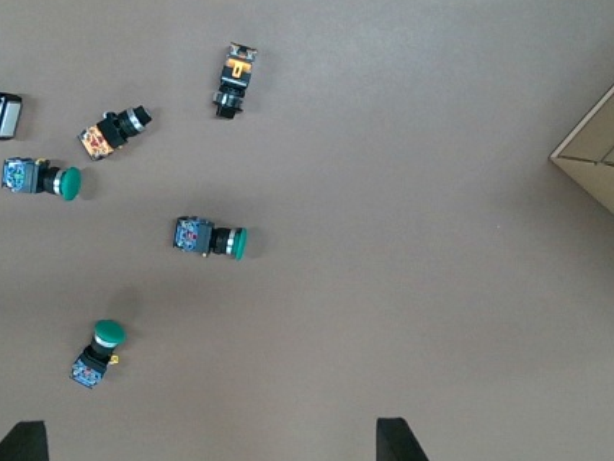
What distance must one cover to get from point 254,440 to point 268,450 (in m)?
0.02

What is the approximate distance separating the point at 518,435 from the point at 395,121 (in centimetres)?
41.9

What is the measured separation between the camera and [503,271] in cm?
67.2

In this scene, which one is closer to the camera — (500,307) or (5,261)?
(5,261)

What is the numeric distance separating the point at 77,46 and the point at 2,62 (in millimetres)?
85

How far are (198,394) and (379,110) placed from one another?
399 mm

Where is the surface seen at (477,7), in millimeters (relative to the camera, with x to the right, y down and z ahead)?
(179, -235, 605)

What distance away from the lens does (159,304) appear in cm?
64.8

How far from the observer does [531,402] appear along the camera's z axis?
2.332 ft

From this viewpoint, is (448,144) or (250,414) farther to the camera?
(250,414)

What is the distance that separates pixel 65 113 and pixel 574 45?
55.6 cm

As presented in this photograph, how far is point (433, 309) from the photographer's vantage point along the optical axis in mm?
675

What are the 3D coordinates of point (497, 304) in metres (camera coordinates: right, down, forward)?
(0.222, 0.087, 0.680)

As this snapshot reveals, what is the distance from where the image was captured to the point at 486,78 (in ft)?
2.04

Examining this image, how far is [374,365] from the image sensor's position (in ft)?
2.25

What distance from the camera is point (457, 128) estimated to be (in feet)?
2.07

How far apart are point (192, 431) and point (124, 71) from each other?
0.44 meters

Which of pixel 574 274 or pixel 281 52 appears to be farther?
pixel 574 274

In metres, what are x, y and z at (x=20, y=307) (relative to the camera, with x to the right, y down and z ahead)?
(-0.342, 0.093, 0.635)

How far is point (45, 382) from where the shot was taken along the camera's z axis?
0.66m

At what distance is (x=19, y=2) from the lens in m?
0.56
